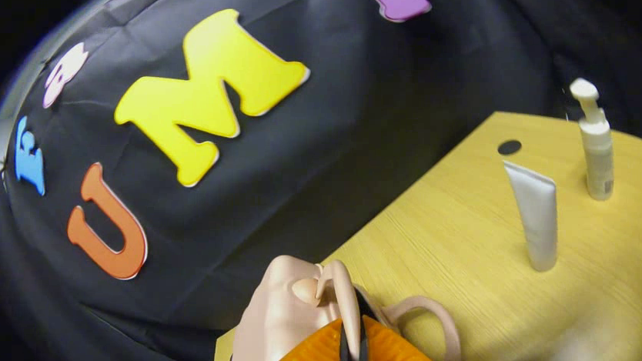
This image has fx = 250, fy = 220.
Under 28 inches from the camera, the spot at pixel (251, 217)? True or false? True.
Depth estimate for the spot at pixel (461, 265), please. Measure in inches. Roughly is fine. 11 inches.
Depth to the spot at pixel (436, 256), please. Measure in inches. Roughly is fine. 13 inches.
